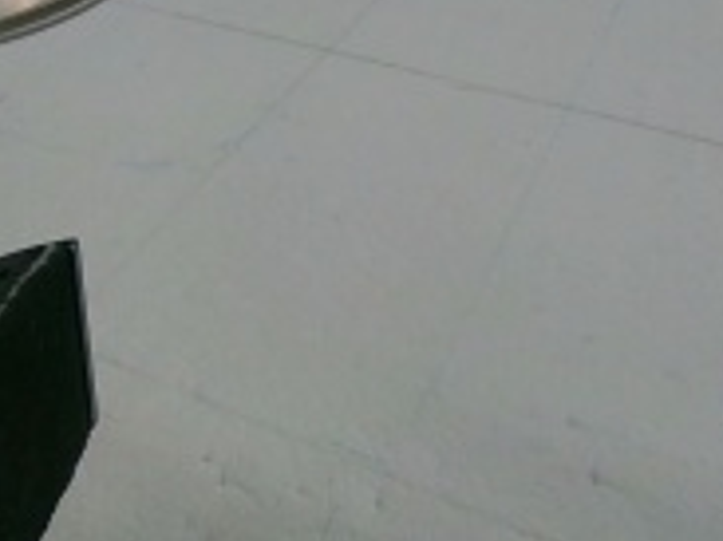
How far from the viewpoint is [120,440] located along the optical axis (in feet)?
0.521

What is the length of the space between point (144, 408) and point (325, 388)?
35 millimetres

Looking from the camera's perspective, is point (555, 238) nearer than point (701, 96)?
Yes

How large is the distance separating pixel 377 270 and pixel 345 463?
0.164ft

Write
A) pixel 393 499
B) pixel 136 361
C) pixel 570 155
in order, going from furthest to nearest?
pixel 570 155
pixel 136 361
pixel 393 499

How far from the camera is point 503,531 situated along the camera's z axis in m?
0.148

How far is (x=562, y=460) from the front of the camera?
15.7 cm

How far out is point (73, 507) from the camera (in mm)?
149

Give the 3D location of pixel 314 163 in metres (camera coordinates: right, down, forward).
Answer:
(-0.012, -0.027, 0.218)

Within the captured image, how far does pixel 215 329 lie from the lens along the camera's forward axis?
7.01 inches

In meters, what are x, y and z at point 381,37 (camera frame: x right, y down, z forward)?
(0.006, -0.072, 0.263)

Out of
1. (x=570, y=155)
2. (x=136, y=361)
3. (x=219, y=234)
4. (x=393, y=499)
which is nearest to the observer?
(x=393, y=499)

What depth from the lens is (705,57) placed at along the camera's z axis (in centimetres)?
25.6

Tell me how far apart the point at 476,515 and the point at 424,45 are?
0.510ft

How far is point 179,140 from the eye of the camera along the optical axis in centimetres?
22.4

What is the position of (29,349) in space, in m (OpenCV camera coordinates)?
(-0.033, 0.008, 0.084)

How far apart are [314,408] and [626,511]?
2.30 inches

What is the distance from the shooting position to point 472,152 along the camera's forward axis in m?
0.222

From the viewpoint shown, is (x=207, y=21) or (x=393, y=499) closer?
(x=393, y=499)

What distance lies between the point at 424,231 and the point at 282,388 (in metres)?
0.055

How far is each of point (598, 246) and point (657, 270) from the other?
1.4 centimetres

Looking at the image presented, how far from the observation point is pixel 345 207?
206 mm
